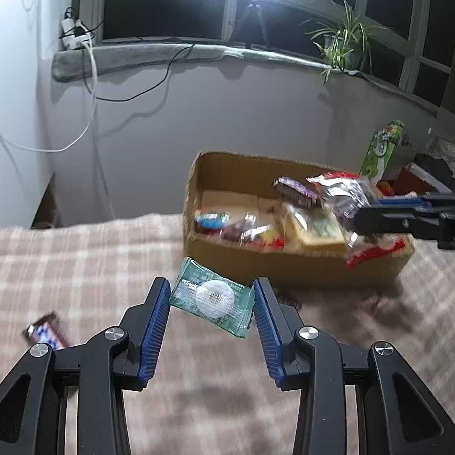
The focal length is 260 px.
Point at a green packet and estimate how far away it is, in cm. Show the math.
Location: (201, 292)
Edge pixels: (176, 279), (250, 315)
Size in the image = √((250 - 176)² + (315 - 279)²) = 82 px
Actual size ≈ 3.9 cm
Depth = focal length · actual size / size in the image = 260 · 3.9 / 82 = 12.4 cm
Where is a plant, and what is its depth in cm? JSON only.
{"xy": [350, 36], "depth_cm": 54.5}
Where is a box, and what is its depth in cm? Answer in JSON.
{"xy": [243, 180], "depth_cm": 36.2}
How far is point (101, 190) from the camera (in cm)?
71.7
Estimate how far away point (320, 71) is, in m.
0.638
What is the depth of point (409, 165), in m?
0.785
